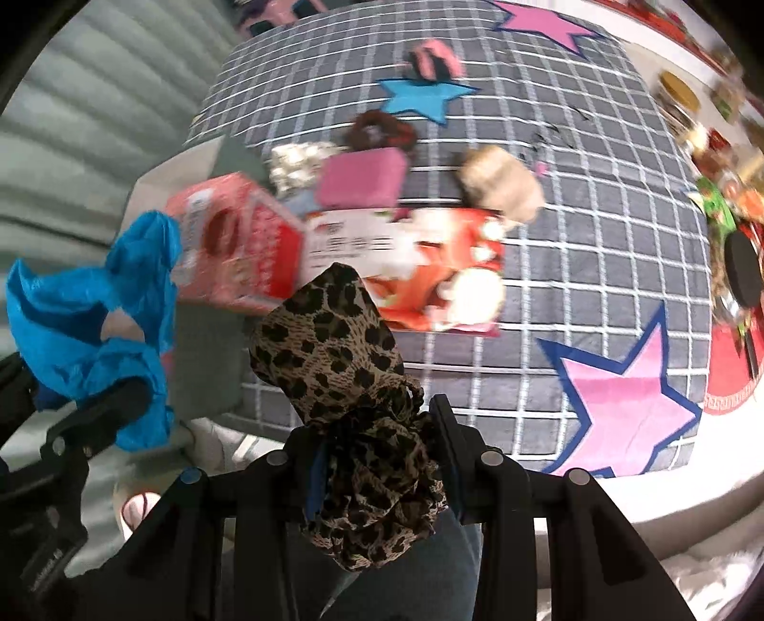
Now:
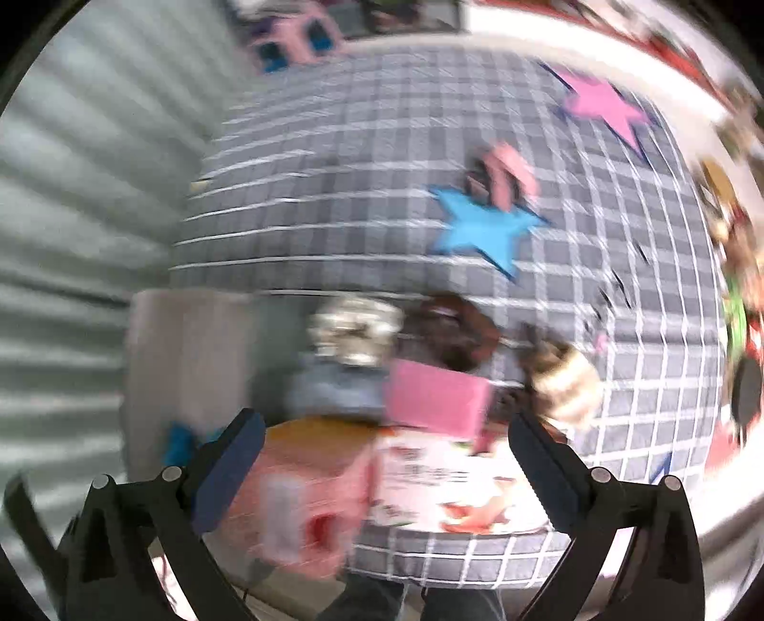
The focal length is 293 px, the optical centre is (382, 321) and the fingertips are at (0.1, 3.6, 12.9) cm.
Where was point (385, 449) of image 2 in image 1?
[312, 229]
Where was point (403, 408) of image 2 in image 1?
[329, 189]
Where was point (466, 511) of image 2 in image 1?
[392, 287]
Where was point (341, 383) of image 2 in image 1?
[288, 201]
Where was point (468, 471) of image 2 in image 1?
[389, 237]
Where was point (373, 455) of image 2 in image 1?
[299, 232]
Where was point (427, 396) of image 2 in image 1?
[348, 175]
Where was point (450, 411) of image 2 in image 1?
[367, 179]
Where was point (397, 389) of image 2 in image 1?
[324, 175]
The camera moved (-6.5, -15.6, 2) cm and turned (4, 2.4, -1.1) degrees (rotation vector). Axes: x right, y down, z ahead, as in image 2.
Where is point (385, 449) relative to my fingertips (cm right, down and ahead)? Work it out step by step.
In image 1: (312, 229)
Lens distortion: too large to triangulate
Estimated depth ≈ 20.0 cm
Right of the camera ≈ 0.2 cm
Down from the camera ≈ 9.3 cm
From the fingertips = (right, down, depth) - fingertips = (0.2, 9.3, 20.0) - (0.1, 3.6, 12.9) = (0.1, 5.7, 7.1) cm
Would the fingertips close on that exact spot? no
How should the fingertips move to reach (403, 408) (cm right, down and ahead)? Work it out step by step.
In image 1: (329, 189)
Lens distortion: too large to triangulate
Estimated depth ≈ 20.0 cm
Right of the camera ≈ 1.5 cm
Down from the camera ≈ 6.1 cm
From the fingertips = (right, down, depth) - fingertips = (1.5, 6.1, 20.0) - (0.1, 3.6, 12.9) = (1.4, 2.5, 7.1) cm
Would the fingertips close on that exact spot? no
